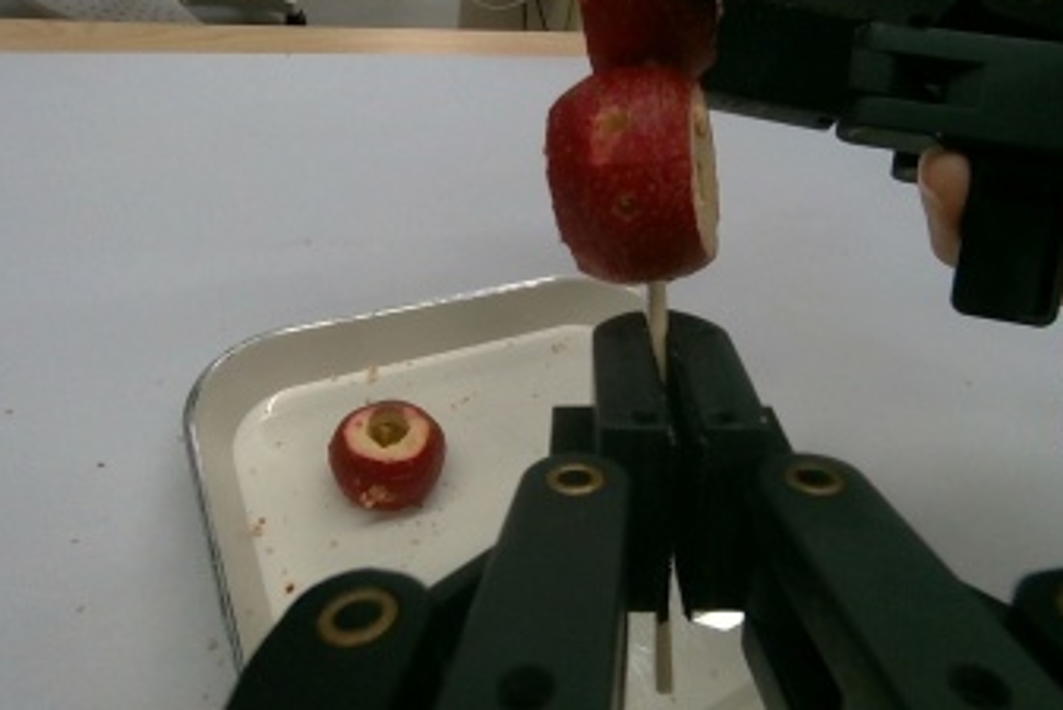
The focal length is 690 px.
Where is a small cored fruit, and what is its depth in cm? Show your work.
Location: (386, 449)
Edges: (329, 455), (443, 455)
Apparent size = 443 − 329 = 114 px
Physical size ≈ 2.8 cm
Distance = focal length × physical size ÷ apparent size = 690 × 2.8 ÷ 114 = 16.9 cm
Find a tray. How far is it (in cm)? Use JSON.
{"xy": [484, 355], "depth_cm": 23.1}
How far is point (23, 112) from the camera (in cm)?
28.5
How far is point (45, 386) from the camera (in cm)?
19.0
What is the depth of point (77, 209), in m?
0.247
